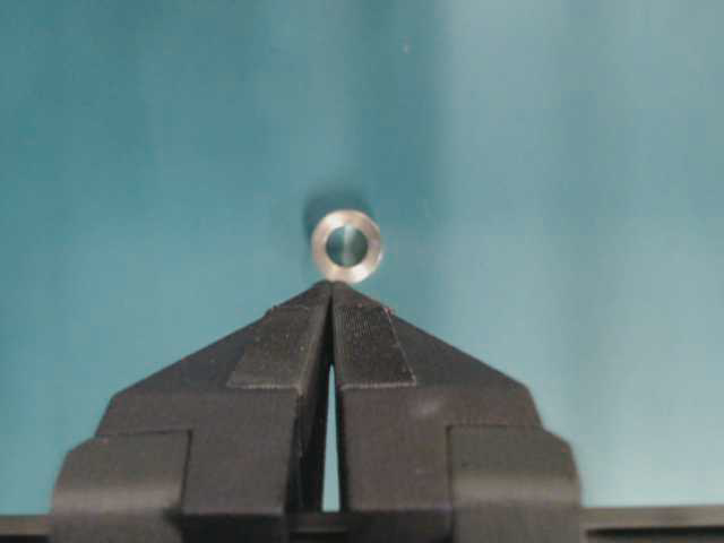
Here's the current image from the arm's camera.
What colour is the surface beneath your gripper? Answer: The surface is blue-green.
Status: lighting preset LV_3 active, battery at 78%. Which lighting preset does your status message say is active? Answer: The active lighting preset is LV_3.
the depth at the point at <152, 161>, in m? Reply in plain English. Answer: The distance from the camera to the point at <152, 161> is 0.247 metres.
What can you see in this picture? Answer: I can see my dark gripper jaws, nearly closed, pointing at a small shiny metal ring on a smooth blue-green surface.
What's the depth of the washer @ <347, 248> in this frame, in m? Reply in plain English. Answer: In this image, the depth of the washer @ <347, 248> is roughly 0.251 metres.
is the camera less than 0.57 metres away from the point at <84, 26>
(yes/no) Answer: yes
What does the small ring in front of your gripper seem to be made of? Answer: Shiny metal
